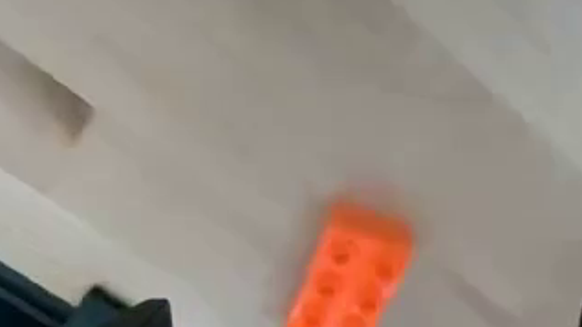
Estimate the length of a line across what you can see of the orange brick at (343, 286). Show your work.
Physical span ≈ 3.2 cm
Opposite edges: (304, 271), (386, 302)
Apparent span = √((386 - 304)² + (302 - 271)²) = 88 px
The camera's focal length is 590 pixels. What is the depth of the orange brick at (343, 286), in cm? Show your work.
Distance = focal length × physical span / apparent span = 590 × 3.2 / 88 = 21.5 cm
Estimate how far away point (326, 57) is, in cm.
18.8
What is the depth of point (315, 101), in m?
0.20
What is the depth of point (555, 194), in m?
0.20
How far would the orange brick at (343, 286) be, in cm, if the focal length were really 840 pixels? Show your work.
Distance = focal length × physical span / apparent span = 840 × 3.2 / 88 = 30.5 cm
